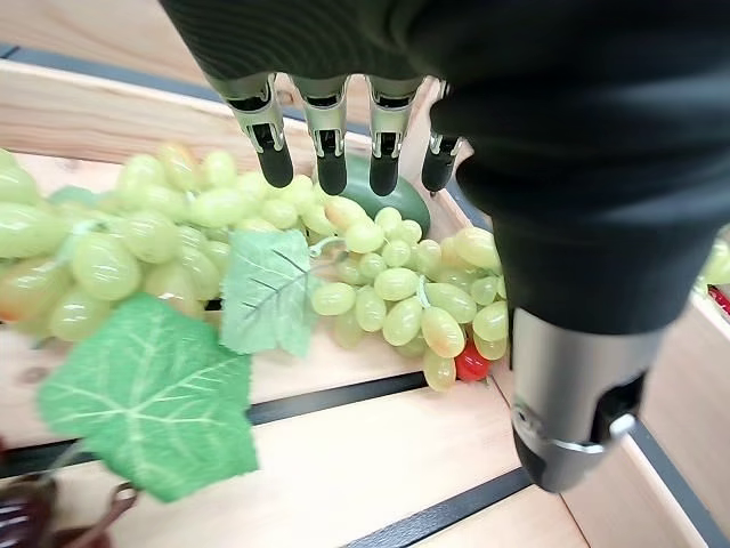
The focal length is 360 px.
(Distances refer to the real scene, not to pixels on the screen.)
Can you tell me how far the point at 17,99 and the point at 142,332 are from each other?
0.194m

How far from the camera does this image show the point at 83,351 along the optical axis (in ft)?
0.420

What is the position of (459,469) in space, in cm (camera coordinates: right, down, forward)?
(5.3, 10.8, 22.0)

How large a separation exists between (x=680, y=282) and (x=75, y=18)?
1.009 ft

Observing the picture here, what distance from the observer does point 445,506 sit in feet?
0.668

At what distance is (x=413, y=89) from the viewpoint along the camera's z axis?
112 mm

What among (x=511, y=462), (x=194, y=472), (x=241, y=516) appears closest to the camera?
(x=194, y=472)

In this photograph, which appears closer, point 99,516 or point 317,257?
point 99,516

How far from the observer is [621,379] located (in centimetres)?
6.7

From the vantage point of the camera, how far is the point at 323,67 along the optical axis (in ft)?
0.252

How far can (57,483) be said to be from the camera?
0.144 metres

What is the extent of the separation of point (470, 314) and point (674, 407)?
0.114m

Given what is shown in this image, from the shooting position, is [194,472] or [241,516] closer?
[194,472]

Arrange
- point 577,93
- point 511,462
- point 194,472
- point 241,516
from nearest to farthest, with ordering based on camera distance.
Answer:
point 577,93 → point 194,472 → point 241,516 → point 511,462

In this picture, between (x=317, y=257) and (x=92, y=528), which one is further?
(x=317, y=257)

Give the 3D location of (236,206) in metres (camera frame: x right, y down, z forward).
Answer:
(-0.080, -0.052, 0.212)

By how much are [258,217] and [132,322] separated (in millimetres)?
110

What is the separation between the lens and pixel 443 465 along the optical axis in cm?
21.8

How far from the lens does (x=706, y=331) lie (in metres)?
0.173

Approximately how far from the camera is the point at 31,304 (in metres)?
0.144

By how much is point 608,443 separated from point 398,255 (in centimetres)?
18.0

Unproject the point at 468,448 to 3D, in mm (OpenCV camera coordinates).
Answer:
(62, 99, 231)

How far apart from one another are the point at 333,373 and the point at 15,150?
0.253m
